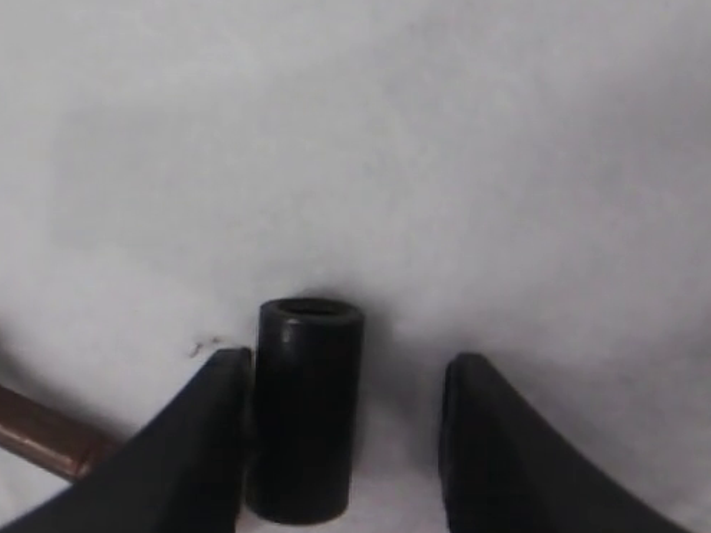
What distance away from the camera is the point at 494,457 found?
96 mm

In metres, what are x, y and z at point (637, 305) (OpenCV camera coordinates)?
(0.045, 0.006, 0.113)

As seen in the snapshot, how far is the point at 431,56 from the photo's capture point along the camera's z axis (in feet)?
0.38

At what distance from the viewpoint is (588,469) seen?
0.09 meters

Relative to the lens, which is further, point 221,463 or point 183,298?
point 183,298

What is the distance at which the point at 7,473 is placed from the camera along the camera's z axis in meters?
0.14

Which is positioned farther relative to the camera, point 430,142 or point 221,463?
point 430,142

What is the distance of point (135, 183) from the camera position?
0.420 feet

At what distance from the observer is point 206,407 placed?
0.10 metres

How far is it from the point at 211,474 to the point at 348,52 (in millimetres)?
71

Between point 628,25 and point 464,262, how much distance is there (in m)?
0.05

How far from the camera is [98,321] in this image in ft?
0.43

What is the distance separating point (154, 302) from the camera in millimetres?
130

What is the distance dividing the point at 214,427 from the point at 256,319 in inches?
1.46

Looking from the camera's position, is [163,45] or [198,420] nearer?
[198,420]

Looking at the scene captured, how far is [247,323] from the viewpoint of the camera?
127 mm

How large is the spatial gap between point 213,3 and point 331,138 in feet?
0.11

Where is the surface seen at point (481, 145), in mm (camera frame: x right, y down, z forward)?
(21, -20, 115)

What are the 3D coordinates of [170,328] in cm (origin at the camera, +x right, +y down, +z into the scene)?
(-3.4, 1.1, 13.0)

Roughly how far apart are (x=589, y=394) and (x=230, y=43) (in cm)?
8.5

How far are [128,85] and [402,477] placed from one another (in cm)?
8.5
